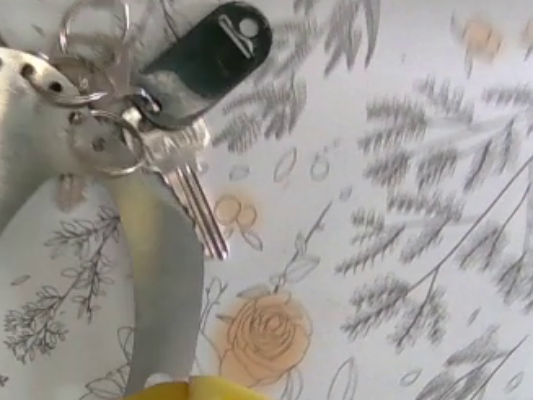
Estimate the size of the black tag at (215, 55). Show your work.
True size ≈ 4.9 cm
Edge pixels: (142, 115), (264, 17)
Size in pixels = √((264 − 142)² + (115 − 17)²) = 156 px
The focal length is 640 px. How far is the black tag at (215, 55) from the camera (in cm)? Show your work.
Depth = focal length × true size / size in pixels = 640 × 4.9 / 156 = 20.1 cm
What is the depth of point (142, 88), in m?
0.194
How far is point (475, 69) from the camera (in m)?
0.207
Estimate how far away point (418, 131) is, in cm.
20.5
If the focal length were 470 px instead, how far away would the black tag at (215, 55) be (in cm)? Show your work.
Depth = focal length × true size / size in pixels = 470 × 4.9 / 156 = 14.8 cm
